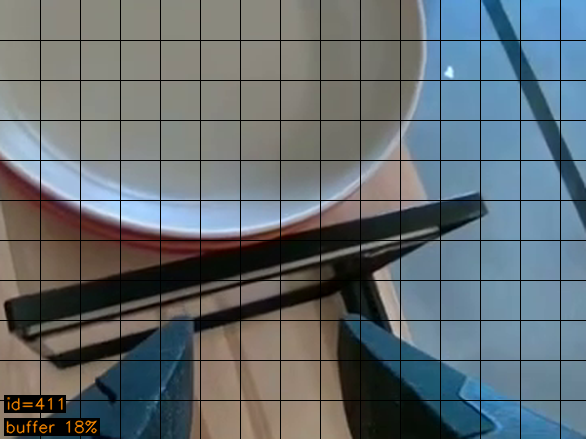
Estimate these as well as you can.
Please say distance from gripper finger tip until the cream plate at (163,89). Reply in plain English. It measures 140 mm.
